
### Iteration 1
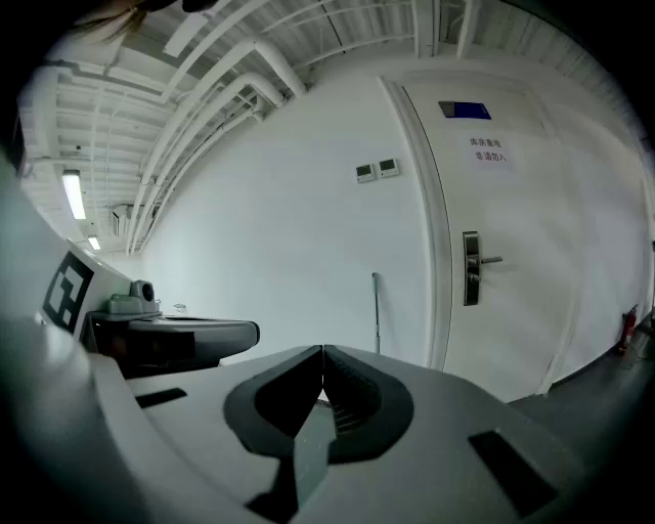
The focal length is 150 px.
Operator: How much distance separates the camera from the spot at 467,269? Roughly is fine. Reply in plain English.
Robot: It's about 56 cm away.
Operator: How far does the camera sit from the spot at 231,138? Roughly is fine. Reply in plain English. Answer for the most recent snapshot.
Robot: The spot at 231,138 sits about 100 cm away.

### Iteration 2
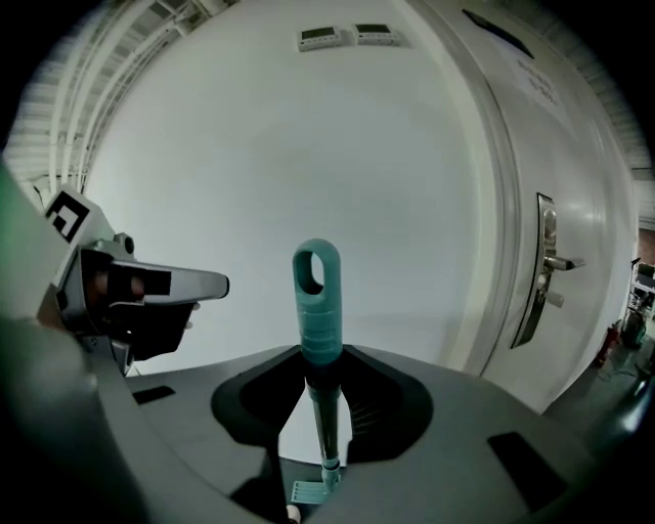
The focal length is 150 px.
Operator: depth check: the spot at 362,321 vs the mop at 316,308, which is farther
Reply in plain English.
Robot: the spot at 362,321
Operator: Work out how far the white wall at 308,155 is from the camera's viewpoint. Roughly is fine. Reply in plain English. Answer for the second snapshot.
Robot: Roughly 20 cm.
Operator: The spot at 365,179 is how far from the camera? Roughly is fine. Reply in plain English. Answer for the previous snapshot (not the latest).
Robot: I'd estimate 69 cm.

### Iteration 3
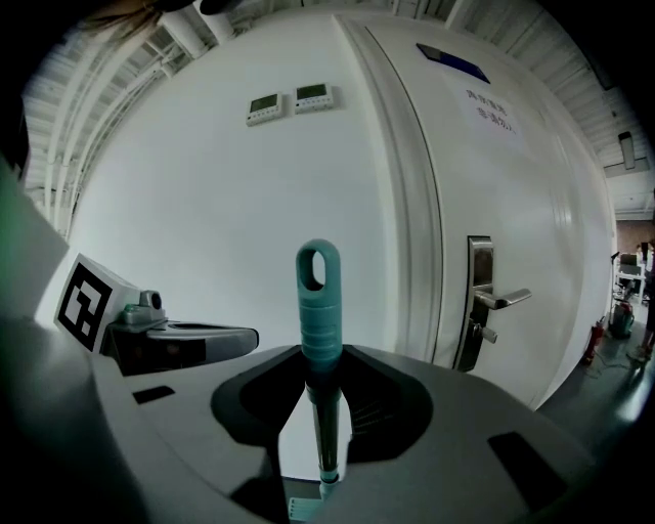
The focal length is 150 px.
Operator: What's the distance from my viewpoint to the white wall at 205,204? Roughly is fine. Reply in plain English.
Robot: It's 29 cm away.
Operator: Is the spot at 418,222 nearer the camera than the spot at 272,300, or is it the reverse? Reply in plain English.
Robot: Closer: the spot at 418,222
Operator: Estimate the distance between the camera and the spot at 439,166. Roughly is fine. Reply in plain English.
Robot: Looks like 24 cm.
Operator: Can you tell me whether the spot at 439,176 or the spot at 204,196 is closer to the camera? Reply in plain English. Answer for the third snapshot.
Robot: The spot at 439,176 is the nearer one.

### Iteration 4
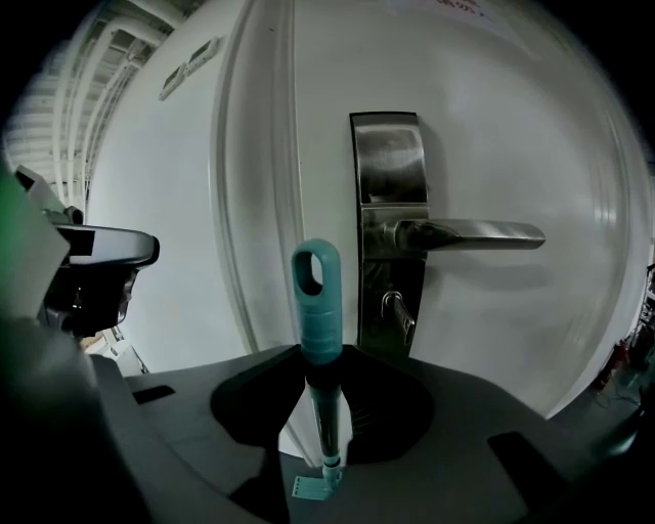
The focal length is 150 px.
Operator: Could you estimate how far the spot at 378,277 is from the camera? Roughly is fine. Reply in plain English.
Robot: About 16 cm.
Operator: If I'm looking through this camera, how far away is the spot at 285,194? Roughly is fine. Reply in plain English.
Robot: About 17 cm from the camera.
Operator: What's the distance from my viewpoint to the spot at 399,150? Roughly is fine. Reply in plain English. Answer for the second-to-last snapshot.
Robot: I'd estimate 23 cm.

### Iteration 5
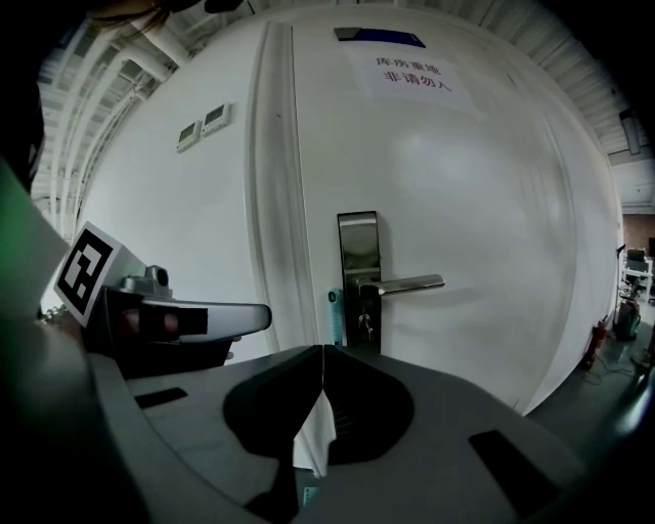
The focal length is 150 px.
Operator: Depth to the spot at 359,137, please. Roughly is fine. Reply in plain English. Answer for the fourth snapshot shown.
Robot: About 13 cm.
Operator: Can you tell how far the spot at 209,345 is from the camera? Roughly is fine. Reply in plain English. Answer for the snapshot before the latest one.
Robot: 29 cm.
